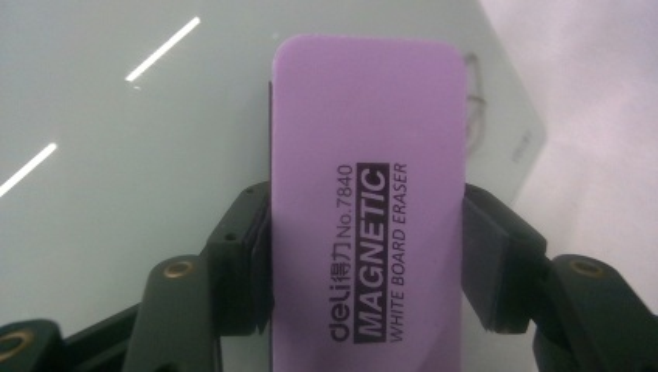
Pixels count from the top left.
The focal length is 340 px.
1. Point <273, 299> further away than point <587, 98>?
(1) Yes
(2) No
(2)
2. From the camera's point of view, is point <438, 194> or point <557, 194> farther away?
(1) point <557, 194>
(2) point <438, 194>
(1)
3. how much behind point <308, 82> is point <300, 22>
(1) 3.3 centimetres
(2) 4.9 centimetres
(1)
4. Range to point <304, 270>?
(1) 4.6 centimetres
(2) 8.1 centimetres
(2)
